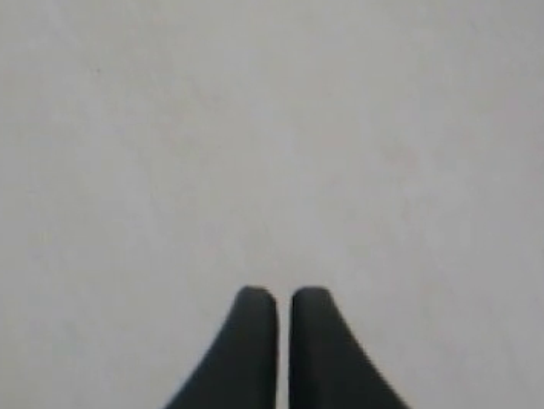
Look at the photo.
Q: What depth would a depth sensor at the camera report for pixel (x=448, y=302)? Reply in plain English.
A: The camera is 0.382 m from pixel (x=448, y=302).
Q: Compute the norm of the vector from pixel (x=448, y=302) to pixel (x=192, y=202). Reply in plain English.
A: Best guess: 0.137 m.
Q: I'd like the distance from the camera to pixel (x=538, y=376). Reply in plain English.
A: 0.389 m, roughly.
Q: please estimate depth for pixel (x=192, y=202)
Reply in plain English.
A: I'd say 0.364 m.
Q: Estimate how far from the lens pixel (x=272, y=284) is. Reply in plain English.
A: Looks like 0.369 m.
